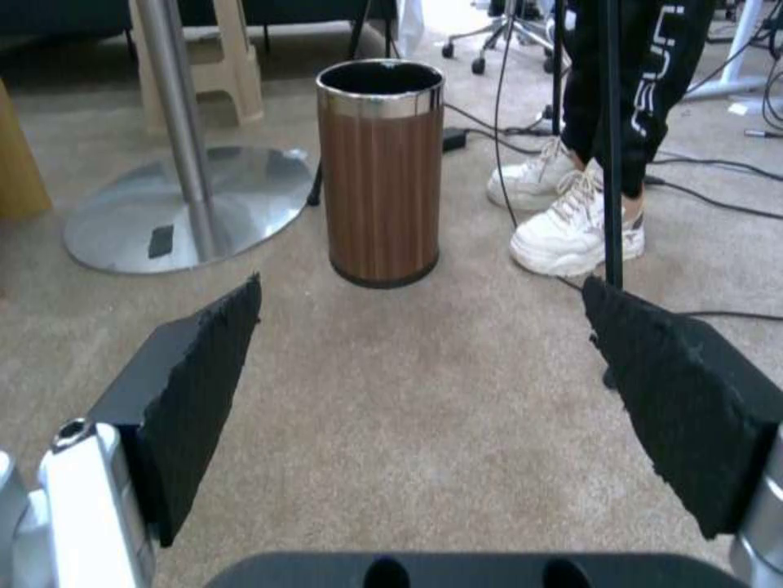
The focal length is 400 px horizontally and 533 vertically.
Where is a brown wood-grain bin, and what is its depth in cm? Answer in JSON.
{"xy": [379, 104], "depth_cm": 60.4}
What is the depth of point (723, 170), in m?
1.087
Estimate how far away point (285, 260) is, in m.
0.811
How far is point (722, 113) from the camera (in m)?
1.447
